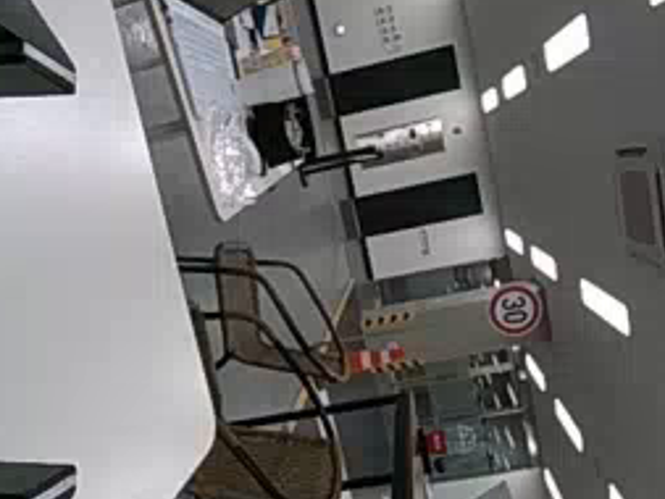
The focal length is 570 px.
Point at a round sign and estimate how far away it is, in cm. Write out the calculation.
Position in the image: (513, 303)
Endpoints: (490, 309), (542, 309)
Size in the image = 542 − 490 = 52 px
True size ≈ 44.8 cm
Depth = focal length × true size / size in the image = 570 × 44.8 / 52 = 491.1 cm
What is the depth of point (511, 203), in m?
8.991
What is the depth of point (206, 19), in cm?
130.4
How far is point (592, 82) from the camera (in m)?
4.581
